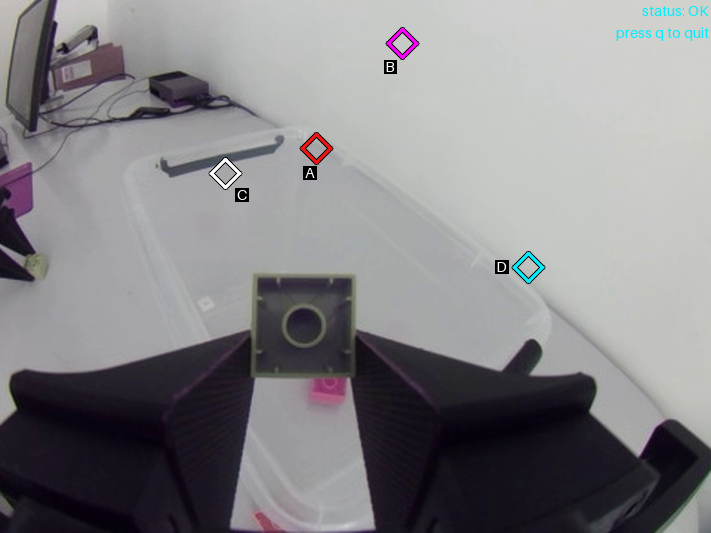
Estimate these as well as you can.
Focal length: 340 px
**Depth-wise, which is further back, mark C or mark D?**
mark D

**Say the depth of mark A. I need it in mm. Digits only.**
304

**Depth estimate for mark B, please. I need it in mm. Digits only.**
443

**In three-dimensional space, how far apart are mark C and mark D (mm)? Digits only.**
445

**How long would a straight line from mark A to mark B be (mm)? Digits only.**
298

